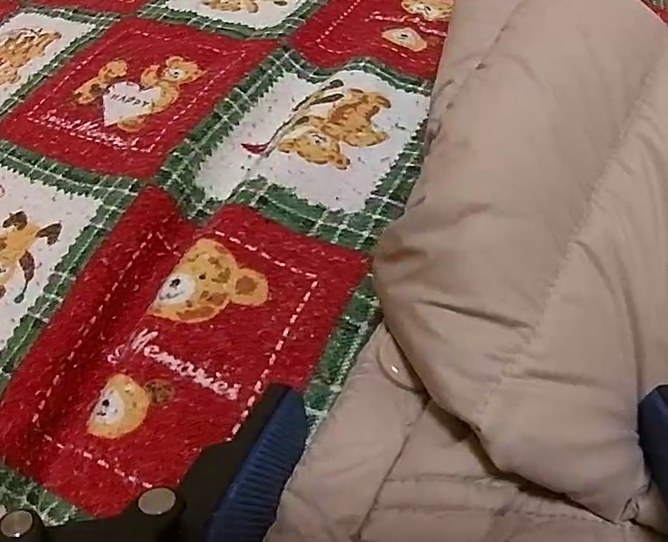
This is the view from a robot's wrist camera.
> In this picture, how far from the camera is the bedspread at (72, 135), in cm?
From the viewpoint of this photo, the bedspread at (72, 135) is 18.6 centimetres away.
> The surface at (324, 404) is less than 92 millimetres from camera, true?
No
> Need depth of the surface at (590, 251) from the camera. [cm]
Along the camera's viewing axis, the surface at (590, 251) is 10.4 centimetres out.
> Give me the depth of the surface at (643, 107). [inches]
In this image, the depth of the surface at (643, 107) is roughly 4.8 inches.
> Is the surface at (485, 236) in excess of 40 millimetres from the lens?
Yes
